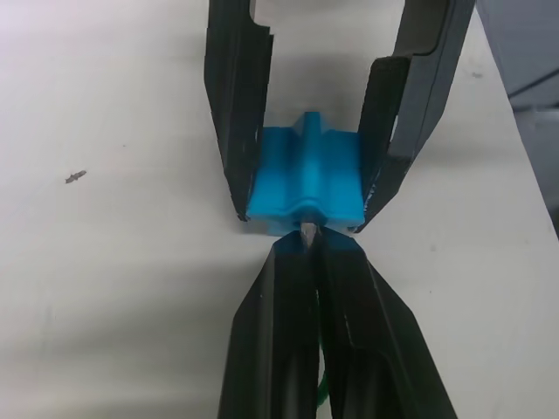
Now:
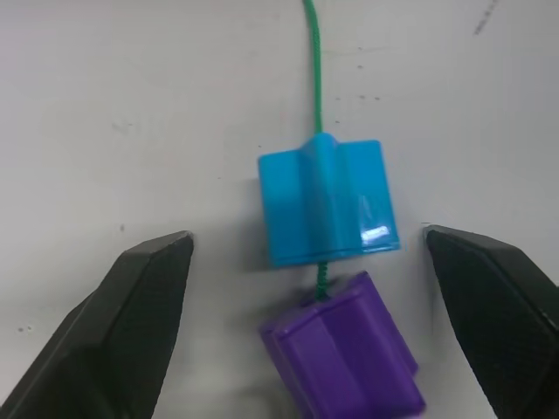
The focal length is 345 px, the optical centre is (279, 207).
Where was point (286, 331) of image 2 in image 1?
moved
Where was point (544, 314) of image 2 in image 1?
on the gripper
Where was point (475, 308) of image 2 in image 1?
on the gripper
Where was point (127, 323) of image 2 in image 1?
on the gripper
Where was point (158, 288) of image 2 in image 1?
on the gripper
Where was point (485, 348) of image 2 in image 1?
on the gripper
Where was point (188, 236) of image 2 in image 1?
moved
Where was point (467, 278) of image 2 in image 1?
on the gripper
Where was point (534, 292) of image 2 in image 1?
on the gripper
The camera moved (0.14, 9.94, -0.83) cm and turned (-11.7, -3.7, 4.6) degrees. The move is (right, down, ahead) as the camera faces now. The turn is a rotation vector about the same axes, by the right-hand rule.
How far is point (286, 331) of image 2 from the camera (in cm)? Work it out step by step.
Match in image 1: it moved, so can't triangulate
Depth ~ 7.6 cm
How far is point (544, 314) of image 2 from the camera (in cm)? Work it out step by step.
Match in image 1: it moves with the camera, so can't triangulate
Depth ~ 5.9 cm
